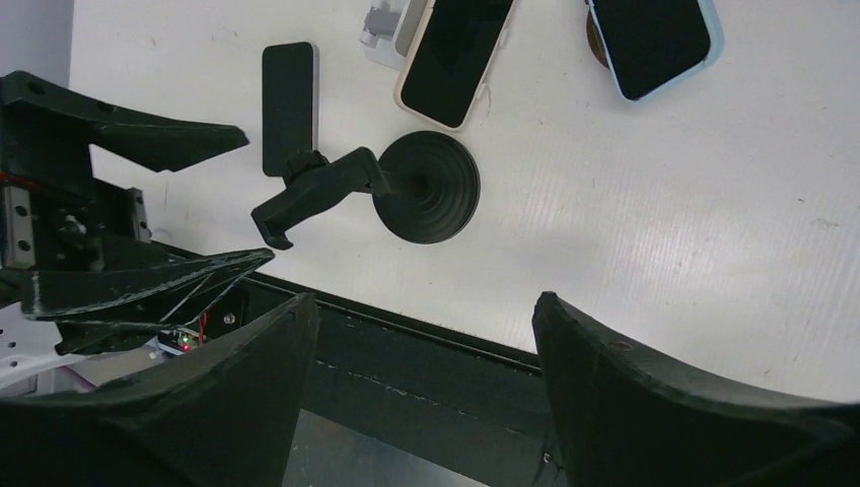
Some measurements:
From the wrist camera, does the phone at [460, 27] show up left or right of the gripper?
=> Right.
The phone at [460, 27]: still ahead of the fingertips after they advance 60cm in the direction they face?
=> No.
